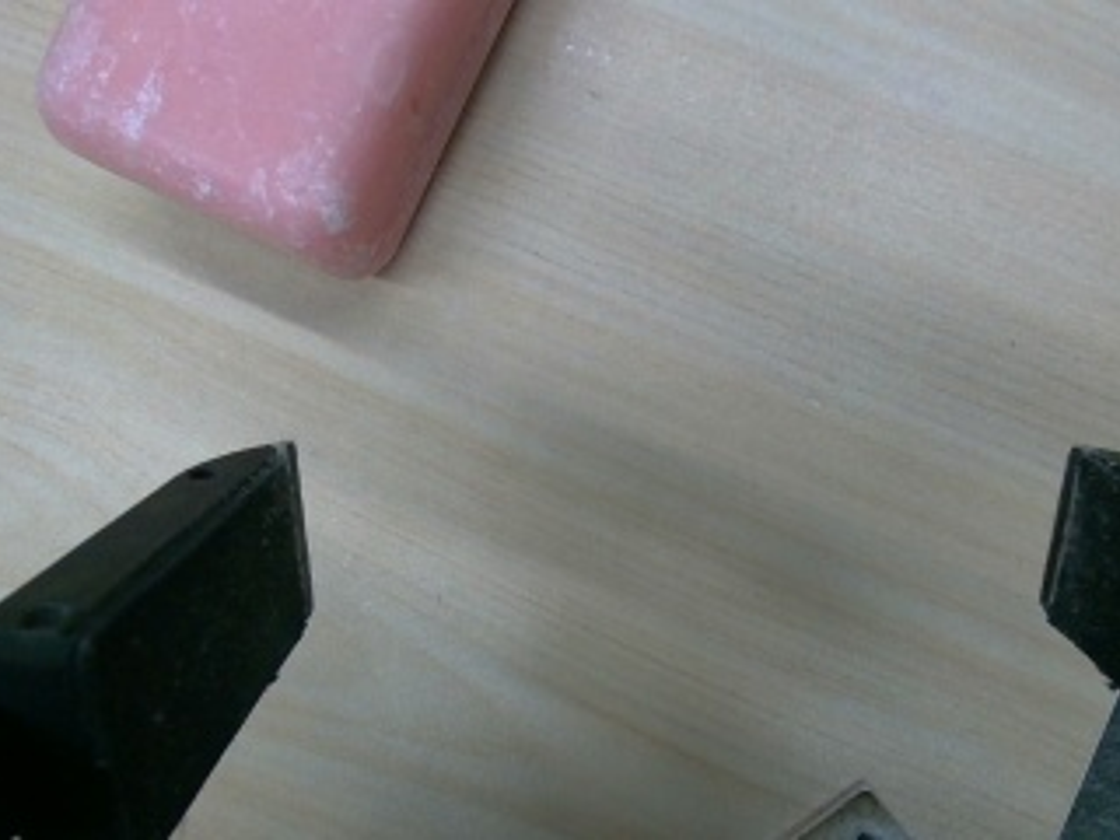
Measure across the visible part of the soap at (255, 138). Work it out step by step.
Actual size ≈ 5.6 cm
Endpoints: (57, 138), (449, 138)
Size in pixels = 449 − 57 = 392 px
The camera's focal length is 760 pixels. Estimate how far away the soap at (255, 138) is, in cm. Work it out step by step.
Depth = focal length × actual size ÷ size in pixels = 760 × 5.6 ÷ 392 = 10.9 cm
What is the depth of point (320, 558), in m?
0.136
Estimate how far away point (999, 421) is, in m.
0.130
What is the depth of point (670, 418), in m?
0.133
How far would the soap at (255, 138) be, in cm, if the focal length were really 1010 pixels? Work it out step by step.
Depth = focal length × actual size ÷ size in pixels = 1010 × 5.6 ÷ 392 = 14.4 cm
